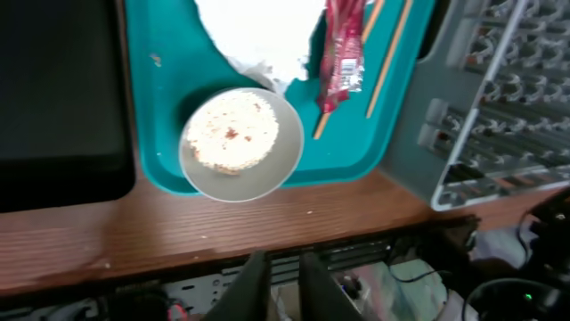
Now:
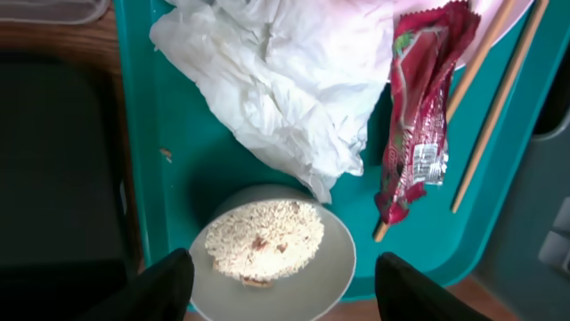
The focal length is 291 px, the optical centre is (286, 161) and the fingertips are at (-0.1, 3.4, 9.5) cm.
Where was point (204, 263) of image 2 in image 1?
[187, 154]
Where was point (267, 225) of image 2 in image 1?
[237, 119]
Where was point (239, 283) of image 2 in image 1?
[214, 171]
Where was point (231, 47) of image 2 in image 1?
out of view
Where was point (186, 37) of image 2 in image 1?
out of view
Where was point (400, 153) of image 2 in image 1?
[332, 59]
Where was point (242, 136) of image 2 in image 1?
[221, 44]
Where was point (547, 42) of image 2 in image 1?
out of view
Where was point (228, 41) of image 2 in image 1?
out of view
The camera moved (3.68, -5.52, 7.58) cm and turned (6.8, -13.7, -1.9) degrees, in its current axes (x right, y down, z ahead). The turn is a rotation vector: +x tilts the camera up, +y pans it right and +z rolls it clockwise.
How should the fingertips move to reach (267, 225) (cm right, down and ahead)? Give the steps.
In image 1: (237, 119)
Lens distortion: small
With the camera's turn undone = (237, 119) rotated by (-6.8, 13.7, 1.9) degrees = (308, 154)
Shift in y = 154 - 225 = -71 px
Pixels from centre = 154 - 161 = -7 px
Depth = (focal length * move down - pixels from centre * move ahead) / shift = (291 * (-5.52) - (-7) * 7.58) / (-71) = (-1606.32 - (-53.06)) / (-71) = -1553.26 / (-71) = 21.9 cm
Right of the camera = (x - centre x) * depth / focal length = (267 - 286) * 21.9 / 291 = -1.4 cm
Down from the camera = (y - centre y) * depth / focal length = (225 - 161) * 21.9 / 291 = 4.8 cm
Offset = (right, down, depth) - fingertips = (-1.4, 4.8, 21.9) - (-0.1, 3.4, 9.5) = (-1.3, 1.4, 12.4) cm
Would closing now pinch that exact spot? no
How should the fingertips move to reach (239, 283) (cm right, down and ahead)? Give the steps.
In image 1: (214, 171)
Lens distortion: small
With the camera's turn undone = (214, 171) rotated by (-6.8, 13.7, 1.9) degrees = (284, 204)
Shift in y = 204 - 283 = -79 px
Pixels from centre = 204 - 161 = 43 px
Depth = (focal length * move down - pixels from centre * move ahead) / shift = (291 * (-5.52) - 43 * 7.58) / (-79) = (-1606.32 - 325.94) / (-79) = -1932.26 / (-79) = 24.5 cm
Right of the camera = (x - centre x) * depth / focal length = (239 - 286) * 24.5 / 291 = -4.0 cm
Down from the camera = (y - centre y) * depth / focal length = (283 - 161) * 24.5 / 291 = 10.3 cm
Offset = (right, down, depth) - fingertips = (-4.0, 10.3, 24.5) - (-0.1, 3.4, 9.5) = (-3.9, 6.9, 15.0) cm
Would closing now pinch that exact spot? no
